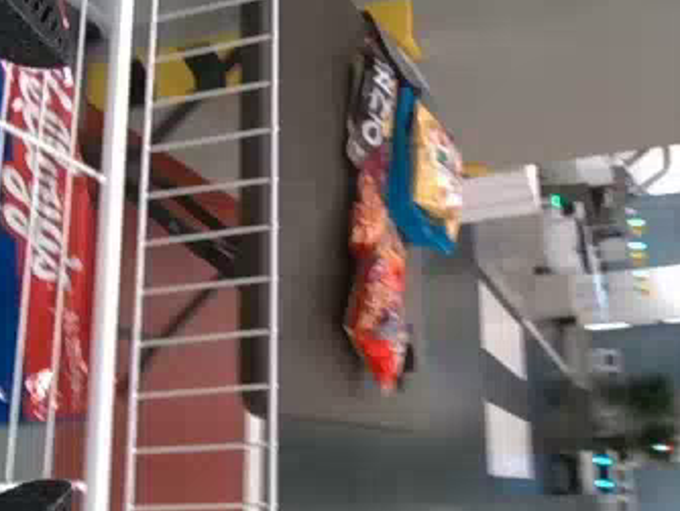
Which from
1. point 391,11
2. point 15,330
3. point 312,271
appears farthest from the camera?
point 391,11

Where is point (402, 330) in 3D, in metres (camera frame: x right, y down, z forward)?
(0.100, 0.120, 1.270)

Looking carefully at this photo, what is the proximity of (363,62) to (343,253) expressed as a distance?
1.230 ft

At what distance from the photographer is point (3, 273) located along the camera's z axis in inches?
15.53

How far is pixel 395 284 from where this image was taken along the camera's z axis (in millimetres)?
1285

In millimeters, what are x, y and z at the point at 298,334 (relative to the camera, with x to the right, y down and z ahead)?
(-54, 106, 1066)

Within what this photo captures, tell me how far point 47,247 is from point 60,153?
47mm

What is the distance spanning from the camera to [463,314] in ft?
17.513

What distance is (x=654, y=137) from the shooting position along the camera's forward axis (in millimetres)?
1983

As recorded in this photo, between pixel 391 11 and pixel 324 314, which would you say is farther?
pixel 391 11

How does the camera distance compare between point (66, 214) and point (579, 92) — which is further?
point (579, 92)

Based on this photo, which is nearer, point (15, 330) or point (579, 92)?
point (15, 330)

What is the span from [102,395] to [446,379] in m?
4.485

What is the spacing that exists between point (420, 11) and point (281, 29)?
0.573 metres

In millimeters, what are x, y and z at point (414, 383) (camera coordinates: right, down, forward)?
(143, 245, 1521)

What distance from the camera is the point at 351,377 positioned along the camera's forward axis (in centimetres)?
121.6

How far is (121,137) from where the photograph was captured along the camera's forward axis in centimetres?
45.0

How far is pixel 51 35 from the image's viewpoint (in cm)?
15.5

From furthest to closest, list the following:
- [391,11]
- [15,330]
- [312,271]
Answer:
[391,11], [312,271], [15,330]

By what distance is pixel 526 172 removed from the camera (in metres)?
2.388

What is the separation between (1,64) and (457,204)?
1168mm

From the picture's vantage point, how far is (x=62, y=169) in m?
0.423

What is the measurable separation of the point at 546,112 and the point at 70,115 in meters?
1.618
